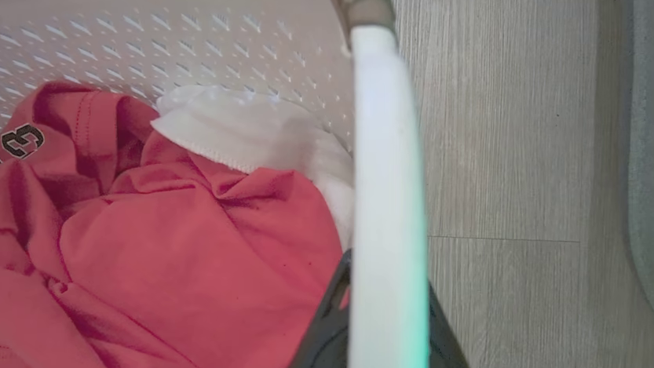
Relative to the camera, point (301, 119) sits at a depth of 19.4 centimetres.
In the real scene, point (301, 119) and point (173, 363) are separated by 12.1 centimetres, point to point.
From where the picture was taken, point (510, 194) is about 34.1 centimetres away.
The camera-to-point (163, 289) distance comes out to 17.6 centimetres.
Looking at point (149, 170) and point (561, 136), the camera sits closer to point (149, 170).
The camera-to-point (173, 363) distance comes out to 16.8 centimetres.
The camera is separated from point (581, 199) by 32.4 centimetres.
